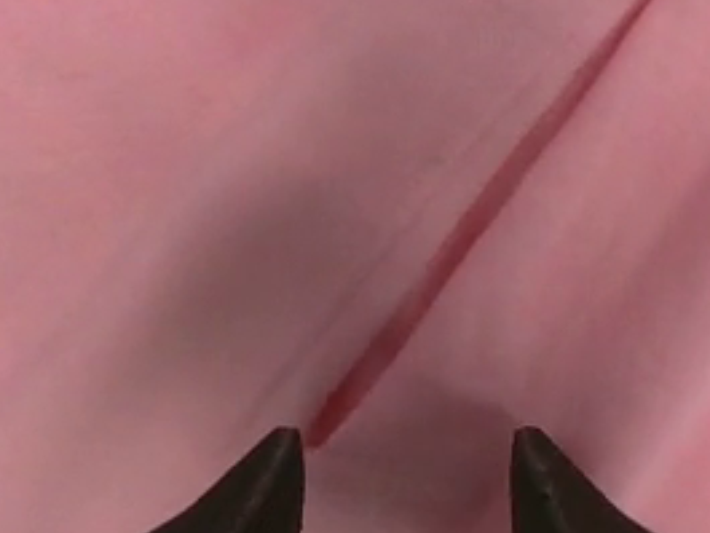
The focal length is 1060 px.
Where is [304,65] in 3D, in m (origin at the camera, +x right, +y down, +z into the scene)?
(-0.007, -0.027, 0.145)

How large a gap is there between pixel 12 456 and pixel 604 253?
0.103m

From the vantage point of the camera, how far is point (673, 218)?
141mm

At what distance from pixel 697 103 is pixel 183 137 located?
7.1 cm

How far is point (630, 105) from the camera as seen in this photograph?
0.451 feet

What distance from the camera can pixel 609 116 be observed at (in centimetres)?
13.9

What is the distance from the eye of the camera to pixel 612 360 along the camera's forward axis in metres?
0.150

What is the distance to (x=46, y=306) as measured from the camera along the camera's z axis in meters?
0.166

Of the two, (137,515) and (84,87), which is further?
(137,515)

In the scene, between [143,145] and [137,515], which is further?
[137,515]

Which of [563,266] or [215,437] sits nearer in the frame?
[563,266]

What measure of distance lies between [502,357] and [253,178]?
44 millimetres

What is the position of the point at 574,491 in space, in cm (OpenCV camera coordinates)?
(2.4, 2.5, 11.4)

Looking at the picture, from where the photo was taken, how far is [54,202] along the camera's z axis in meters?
0.159

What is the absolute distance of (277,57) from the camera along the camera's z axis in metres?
0.145

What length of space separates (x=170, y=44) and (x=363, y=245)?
0.125 feet

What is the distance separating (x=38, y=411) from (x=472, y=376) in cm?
7.1

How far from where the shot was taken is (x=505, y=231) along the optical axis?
0.147m

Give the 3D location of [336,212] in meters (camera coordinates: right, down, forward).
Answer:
(-0.003, -0.007, 0.151)

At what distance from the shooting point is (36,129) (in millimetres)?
156

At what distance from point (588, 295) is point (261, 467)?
5.3cm
